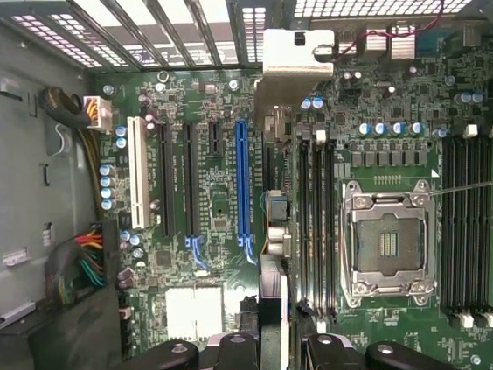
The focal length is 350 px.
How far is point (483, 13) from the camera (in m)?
0.222
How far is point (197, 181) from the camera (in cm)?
27.5
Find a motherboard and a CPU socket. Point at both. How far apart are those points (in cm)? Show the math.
Motherboard: pixel (363, 164), depth ~ 27.4 cm
CPU socket: pixel (386, 226), depth ~ 27.5 cm
Difference across the image ~ 5.4 cm
Depth difference = 27.5 - 27.4 = 0.1 cm
Total distance = sqrt(difference across the image**2 + depth difference**2) = sqrt(5.4**2 + 0.1**2) = 5.4 cm
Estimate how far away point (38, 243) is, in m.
0.212
